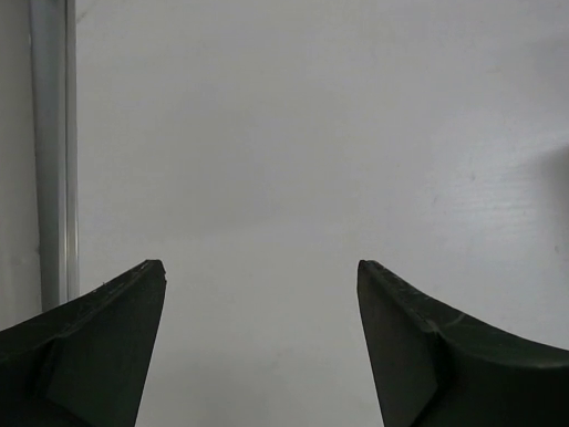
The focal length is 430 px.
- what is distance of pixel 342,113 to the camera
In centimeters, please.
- About 37.7 centimeters.
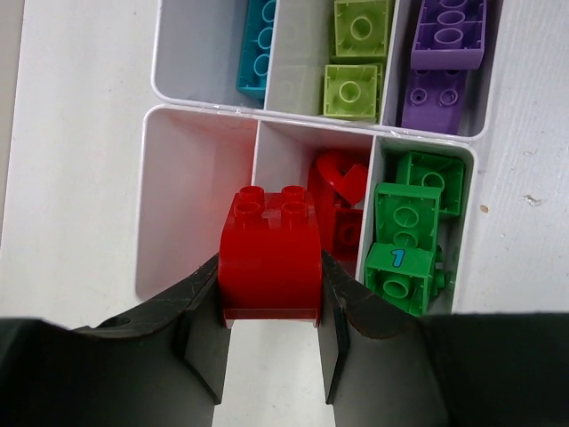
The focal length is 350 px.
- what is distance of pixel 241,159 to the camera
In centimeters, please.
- About 23.8 centimeters.
